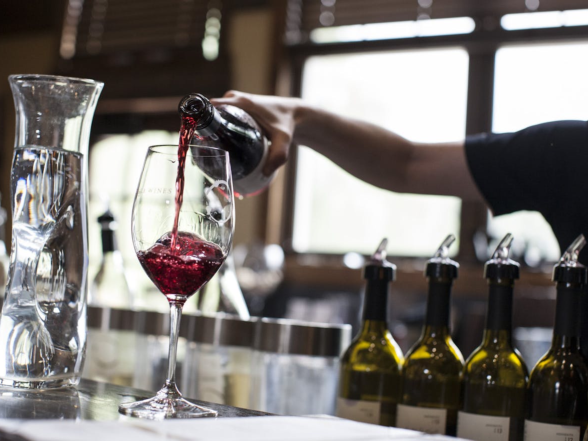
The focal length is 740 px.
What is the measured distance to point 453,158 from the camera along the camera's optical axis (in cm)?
114

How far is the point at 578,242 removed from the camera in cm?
70

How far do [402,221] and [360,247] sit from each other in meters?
0.28

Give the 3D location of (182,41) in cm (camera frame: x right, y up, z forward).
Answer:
(-70, 112, 463)

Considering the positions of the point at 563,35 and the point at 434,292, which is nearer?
the point at 434,292

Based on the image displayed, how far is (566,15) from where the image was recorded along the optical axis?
11.7ft

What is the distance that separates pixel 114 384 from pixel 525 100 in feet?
10.4

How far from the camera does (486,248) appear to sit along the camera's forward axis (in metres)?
3.59

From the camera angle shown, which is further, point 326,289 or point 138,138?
point 138,138

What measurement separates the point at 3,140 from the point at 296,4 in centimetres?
245

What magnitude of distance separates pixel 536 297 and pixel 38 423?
9.78 ft

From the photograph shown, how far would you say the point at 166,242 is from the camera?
2.25 ft

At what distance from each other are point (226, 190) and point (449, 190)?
0.55 meters

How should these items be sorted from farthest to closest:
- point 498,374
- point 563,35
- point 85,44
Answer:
point 85,44 > point 563,35 > point 498,374

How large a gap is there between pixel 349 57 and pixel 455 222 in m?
1.12

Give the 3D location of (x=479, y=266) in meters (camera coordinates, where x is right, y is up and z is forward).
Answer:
(0.89, -0.22, 3.58)

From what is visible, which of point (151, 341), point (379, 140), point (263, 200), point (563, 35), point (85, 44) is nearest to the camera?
point (151, 341)

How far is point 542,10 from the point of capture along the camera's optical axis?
3616mm

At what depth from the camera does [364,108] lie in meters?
4.04

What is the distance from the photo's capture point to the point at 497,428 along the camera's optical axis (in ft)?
2.22

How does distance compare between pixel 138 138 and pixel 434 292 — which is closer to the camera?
pixel 434 292

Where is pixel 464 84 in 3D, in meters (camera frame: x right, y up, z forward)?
(0.87, 0.69, 3.79)

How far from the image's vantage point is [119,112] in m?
4.83
